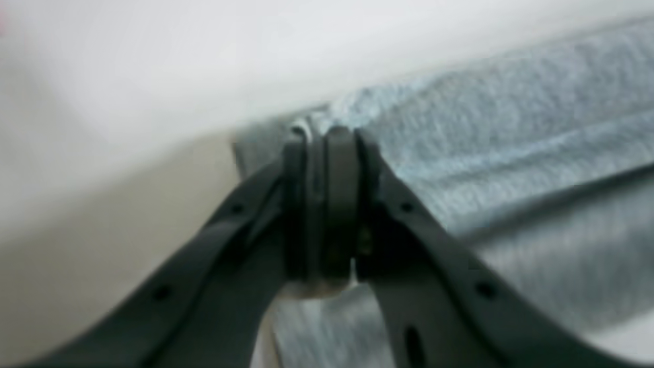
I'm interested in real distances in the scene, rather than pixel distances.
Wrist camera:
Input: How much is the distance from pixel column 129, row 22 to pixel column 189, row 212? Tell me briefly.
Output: Straight line: 0.117 meters.
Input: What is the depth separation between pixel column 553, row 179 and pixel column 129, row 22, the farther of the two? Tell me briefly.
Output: 0.049 meters farther.
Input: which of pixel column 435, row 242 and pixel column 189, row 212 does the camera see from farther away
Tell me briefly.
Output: It's pixel column 189, row 212.
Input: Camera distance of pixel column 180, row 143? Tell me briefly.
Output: Roughly 0.194 meters.
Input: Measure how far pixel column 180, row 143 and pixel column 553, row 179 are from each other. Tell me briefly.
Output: 0.183 meters or so.
